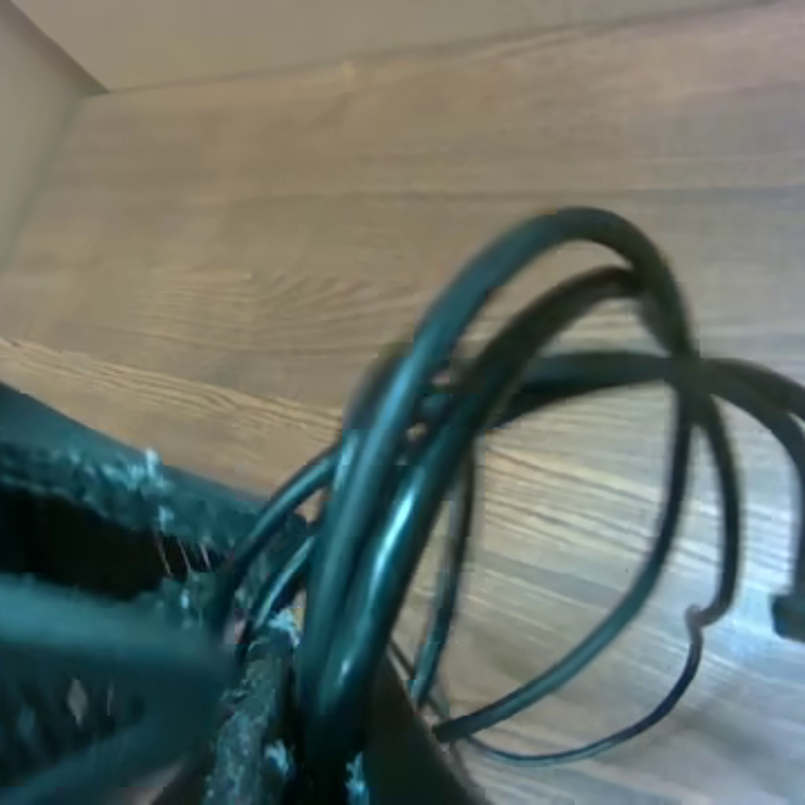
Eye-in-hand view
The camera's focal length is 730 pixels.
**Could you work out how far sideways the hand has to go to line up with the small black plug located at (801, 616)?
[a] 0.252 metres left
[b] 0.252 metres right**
[b] 0.252 metres right

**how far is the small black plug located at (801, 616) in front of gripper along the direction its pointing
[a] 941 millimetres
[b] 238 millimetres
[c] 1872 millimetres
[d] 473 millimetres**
[b] 238 millimetres

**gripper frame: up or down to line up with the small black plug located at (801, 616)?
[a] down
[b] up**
[a] down

